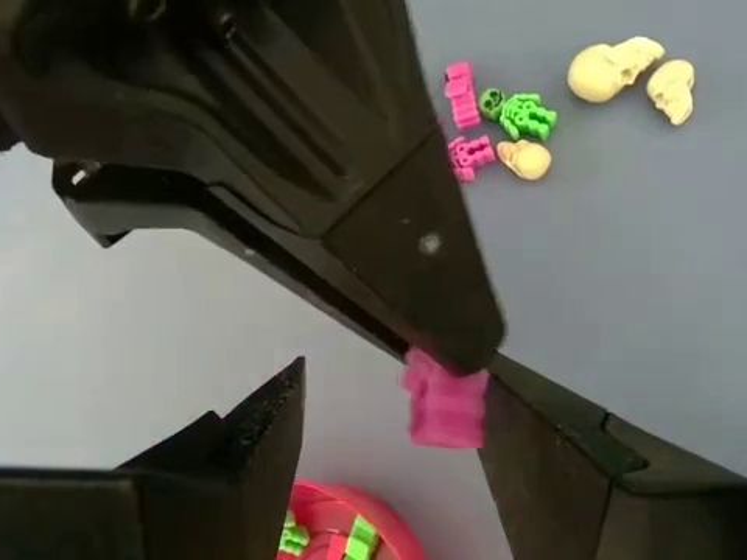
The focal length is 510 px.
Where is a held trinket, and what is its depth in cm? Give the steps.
Location: (444, 400)
Edges: (408, 396), (484, 402)
Size in pixels = √((484 − 408)² + (402 − 396)²) = 76 px
Actual size ≈ 1.4 cm
Depth = focal length × actual size / size in pixels = 510 × 1.4 / 76 = 9.4 cm
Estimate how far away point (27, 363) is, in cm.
35.8
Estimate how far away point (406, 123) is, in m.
0.075
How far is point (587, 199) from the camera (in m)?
0.213
